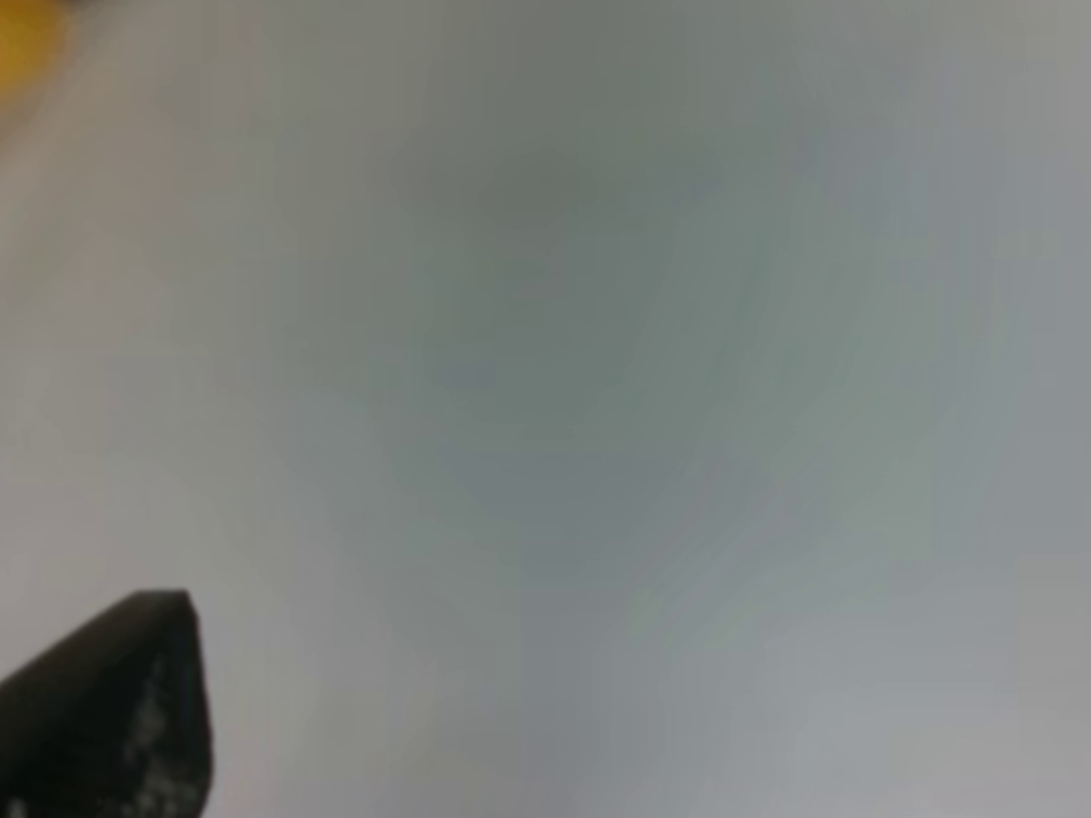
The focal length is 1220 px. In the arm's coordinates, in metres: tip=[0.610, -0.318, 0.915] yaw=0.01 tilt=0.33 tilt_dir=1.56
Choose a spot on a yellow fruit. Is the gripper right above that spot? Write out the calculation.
Yellow fruit: pixel (7, 1)
Spot straight below the gripper: (635, 435)
Error right in the picture ≈ -0.133 m
Error up in the picture ≈ 0.098 m
Picture right, in the arm's axes = (cos(yaw), sin(yaw)) = (cos(0.01), sin(0.01)) = (1.000, 0.010)
Picture up, in the arm's axes = (-sin(yaw), cos(yaw)) = (-0.010, 1.000)
Move = error right × picture right + error up × picture up = -0.133 × (1.000, 0.010) + 0.098 × (-0.010, 1.000) = (-0.134, 0.097) m
New position = tip + move = (0.610, -0.318) + (-0.134, 0.097) = (0.476, -0.221) m
Distance to move = √((-0.134)² + 0.097²) = 0.165 m
Lined up (within 0.02 m)? 0.165 ≥ 0.02, so no
